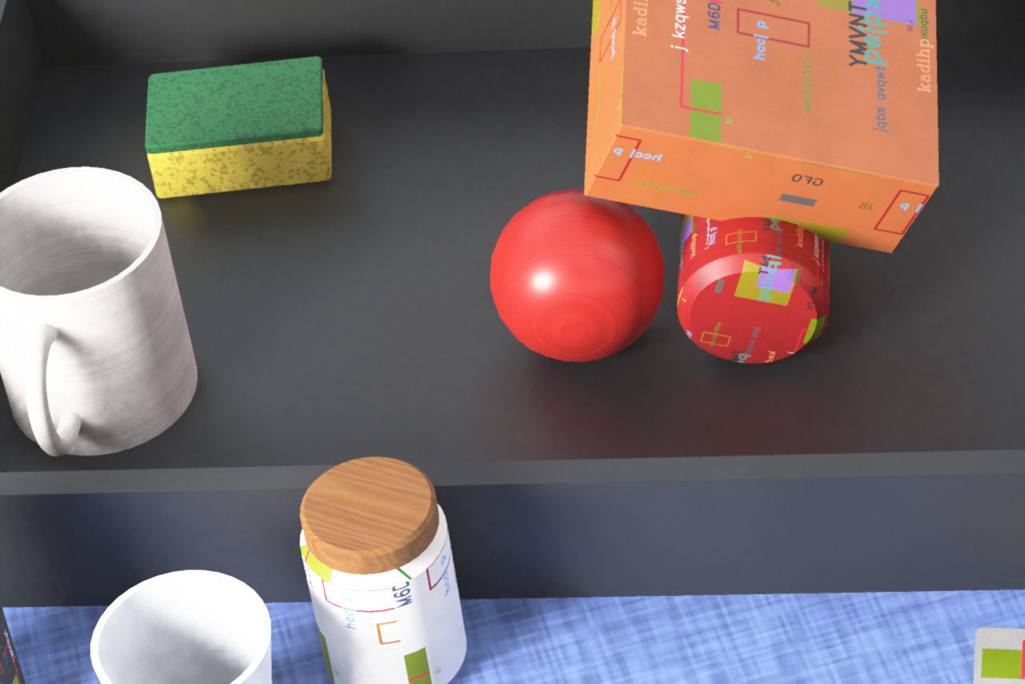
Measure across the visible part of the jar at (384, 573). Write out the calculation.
Physical span ≈ 6.2 cm
Opposite edges: (309, 586), (452, 562)
Span in pixels = √((452 - 309)² + (586 - 562)²) = 145 px
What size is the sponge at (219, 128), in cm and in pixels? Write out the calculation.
Physical span ≈ 9.4 cm
Opposite edges: (146, 137), (329, 117)
Span in pixels = √((329 - 146)² + (137 - 117)²) = 184 px
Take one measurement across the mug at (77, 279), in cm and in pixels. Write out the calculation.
Physical span ≈ 13.7 cm
Opposite edges: (52, 171), (117, 451)
Span in pixels = √((117 - 52)² + (451 - 171)²) = 287 px
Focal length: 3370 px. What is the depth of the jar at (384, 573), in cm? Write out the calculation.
Distance from the camera = focal length × physical span / span in pixels = 3370 × 6.2 / 145 = 144.1 cm
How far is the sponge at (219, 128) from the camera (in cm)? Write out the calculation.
Distance from the camera = focal length × physical span / span in pixels = 3370 × 9.4 / 184 = 172.2 cm
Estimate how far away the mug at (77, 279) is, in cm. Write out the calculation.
Distance from the camera = focal length × physical span / span in pixels = 3370 × 13.7 / 287 = 160.9 cm
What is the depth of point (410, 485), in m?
1.433
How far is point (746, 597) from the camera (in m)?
1.504
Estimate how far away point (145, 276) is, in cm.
155.4
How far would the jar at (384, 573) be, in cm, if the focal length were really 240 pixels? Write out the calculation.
Distance from the camera = focal length × physical span / span in pixels = 240 × 6.2 / 145 = 10.3 cm
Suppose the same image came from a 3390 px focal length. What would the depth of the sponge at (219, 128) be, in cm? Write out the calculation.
Distance from the camera = focal length × physical span / span in pixels = 3390 × 9.4 / 184 = 173.2 cm
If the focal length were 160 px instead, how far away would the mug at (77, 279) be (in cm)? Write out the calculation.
Distance from the camera = focal length × physical span / span in pixels = 160 × 13.7 / 287 = 7.6 cm
